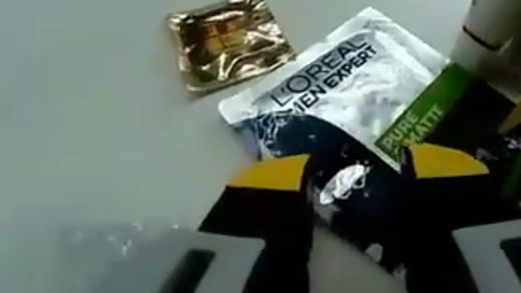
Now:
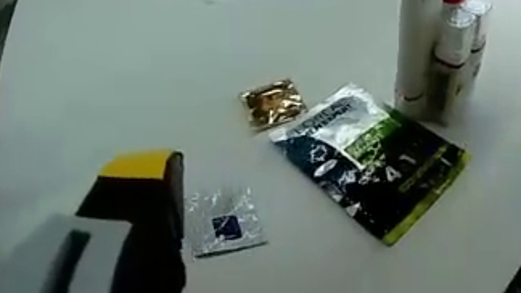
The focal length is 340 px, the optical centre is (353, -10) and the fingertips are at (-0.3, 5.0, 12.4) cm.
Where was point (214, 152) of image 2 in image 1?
[118, 132]
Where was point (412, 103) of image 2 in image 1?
[493, 53]
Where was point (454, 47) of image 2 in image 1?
out of view
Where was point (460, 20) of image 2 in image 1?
out of view
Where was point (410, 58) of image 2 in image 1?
out of view
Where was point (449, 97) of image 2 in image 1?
out of view
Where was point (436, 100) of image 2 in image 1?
out of view
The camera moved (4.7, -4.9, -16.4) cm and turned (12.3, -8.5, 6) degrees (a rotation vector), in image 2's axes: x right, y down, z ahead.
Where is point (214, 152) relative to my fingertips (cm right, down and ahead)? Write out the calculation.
Match in image 1: (118, 132)
Lens distortion: significant, but it mostly cancels in the depth
Without the rotation = (118, 132) rotated by (-12.3, 8.5, -6) degrees = (182, 233)
Disparity in y = 233 - 152 = 81 px
Pixels from centre = 233 - (-10) = 243 px
Depth = (focal length × move down - pixels from centre × move ahead) / disparity = (340 × (-4.9) - 243 × (-16.4)) / 81 = (-1666 - (-3985.2)) / 81 = 2319.2 / 81 = 28.6 cm
Right of the camera ≈ -13.6 cm
Down from the camera ≈ 15.8 cm
Offset = (right, down, depth) - fingertips = (-13.6, 15.8, 28.6) - (-0.3, 5.0, 12.4) = (-13.3, 10.8, 16.2) cm
Is that point where the fingertips would close? no
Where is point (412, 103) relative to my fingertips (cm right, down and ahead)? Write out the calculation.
Match in image 1: (493, 53)
Lens distortion: significant, but it mostly cancels in the depth
Without the rotation = (493, 53) rotated by (-12.3, 8.5, -6) degrees = (579, 121)
Disparity in x = 579 - 412 = 167 px
Pixels from centre = 579 - 353 = 226 px
Depth = (focal length × move right - pixels from centre × move ahead) / disparity = (340 × 4.7 - 226 × (-16.4)) / 167 = (1598 - (-3706.4)) / 167 = 5304.4 / 167 = 31.8 cm
Right of the camera ≈ 5.8 cm
Down from the camera ≈ 11.1 cm
Offset = (right, down, depth) - fingertips = (5.8, 11.1, 31.8) - (-0.3, 5.0, 12.4) = (6.1, 6.1, 19.4) cm
Is that point where the fingertips would close? no
